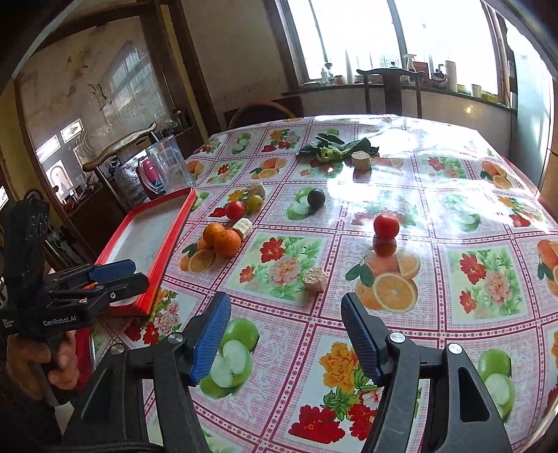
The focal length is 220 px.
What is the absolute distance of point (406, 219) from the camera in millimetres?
253

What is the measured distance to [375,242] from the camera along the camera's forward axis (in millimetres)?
239

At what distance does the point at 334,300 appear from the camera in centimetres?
19.9

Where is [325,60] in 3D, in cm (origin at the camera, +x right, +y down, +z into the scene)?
(33.3, -143.9, 125.0)

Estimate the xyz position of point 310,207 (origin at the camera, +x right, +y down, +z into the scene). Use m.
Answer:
(0.040, -0.049, 0.318)

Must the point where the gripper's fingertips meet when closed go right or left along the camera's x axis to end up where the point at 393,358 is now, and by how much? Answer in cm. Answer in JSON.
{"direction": "right", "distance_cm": 4.1}

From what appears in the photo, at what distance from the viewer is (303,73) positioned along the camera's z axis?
137.2 centimetres

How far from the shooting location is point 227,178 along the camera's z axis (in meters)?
0.479

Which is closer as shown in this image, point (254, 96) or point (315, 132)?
point (315, 132)

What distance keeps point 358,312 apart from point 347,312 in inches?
0.42

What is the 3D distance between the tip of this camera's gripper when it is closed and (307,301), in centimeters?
8.3

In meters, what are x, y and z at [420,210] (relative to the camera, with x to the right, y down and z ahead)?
(0.192, -0.041, 0.258)

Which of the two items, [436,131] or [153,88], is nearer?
[436,131]

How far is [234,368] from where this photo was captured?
167 millimetres

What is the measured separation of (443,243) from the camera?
0.206 meters

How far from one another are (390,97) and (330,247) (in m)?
1.391

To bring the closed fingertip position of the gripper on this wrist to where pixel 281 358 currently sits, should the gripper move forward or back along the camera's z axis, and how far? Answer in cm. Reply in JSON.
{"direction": "forward", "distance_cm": 3.8}

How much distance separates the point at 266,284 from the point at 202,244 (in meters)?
0.141

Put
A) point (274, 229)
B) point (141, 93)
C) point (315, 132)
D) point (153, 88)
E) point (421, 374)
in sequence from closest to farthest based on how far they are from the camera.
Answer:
point (421, 374), point (274, 229), point (315, 132), point (141, 93), point (153, 88)

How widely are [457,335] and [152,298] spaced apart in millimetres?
345

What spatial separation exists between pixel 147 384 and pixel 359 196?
37.5 cm

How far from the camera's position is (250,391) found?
5.82 inches

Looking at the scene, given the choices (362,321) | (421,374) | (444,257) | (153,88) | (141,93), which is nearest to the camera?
(421,374)

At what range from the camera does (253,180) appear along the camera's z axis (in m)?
0.435

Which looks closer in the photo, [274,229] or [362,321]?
[362,321]

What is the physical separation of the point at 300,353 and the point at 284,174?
1.110 ft

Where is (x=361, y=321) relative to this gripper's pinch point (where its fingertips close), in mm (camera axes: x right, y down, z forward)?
(34, 0, -41)
